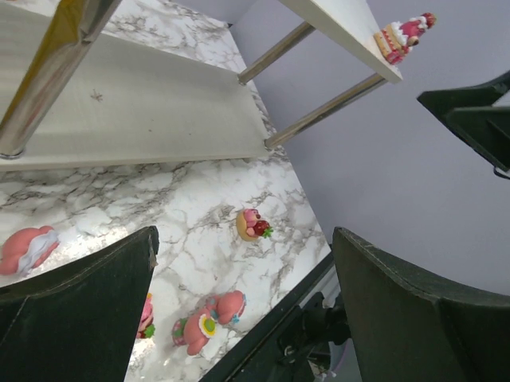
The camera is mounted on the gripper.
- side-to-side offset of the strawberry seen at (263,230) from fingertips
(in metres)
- right 0.018 metres
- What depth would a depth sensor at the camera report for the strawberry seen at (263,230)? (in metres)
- roughly 0.585 metres
